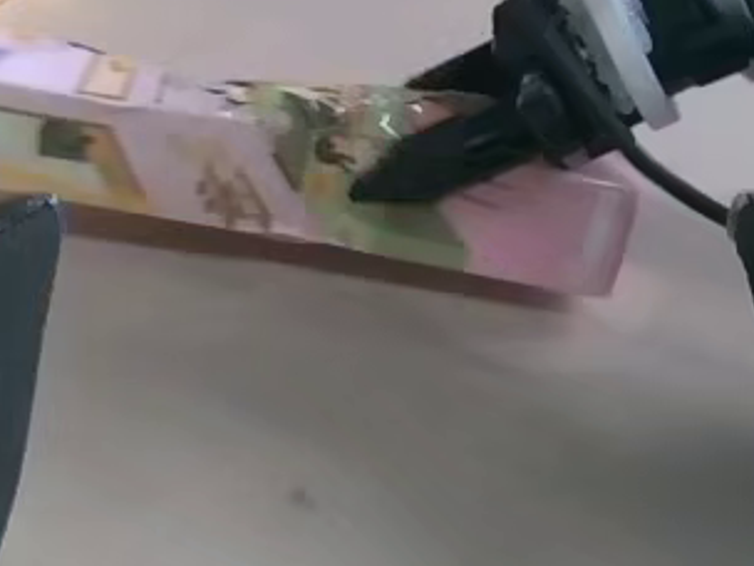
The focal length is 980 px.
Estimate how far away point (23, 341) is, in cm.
9.1
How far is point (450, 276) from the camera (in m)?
0.380
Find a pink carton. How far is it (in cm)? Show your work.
Pixel: (70, 122)
Edges: (271, 234), (298, 88)
Size in pixels = √((298 − 271)² + (234 − 88)²) = 148 px
Actual size ≈ 5.5 cm
Distance from the camera = focal length × actual size ÷ size in pixels = 980 × 5.5 ÷ 148 = 36.4 cm
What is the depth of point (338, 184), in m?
0.348
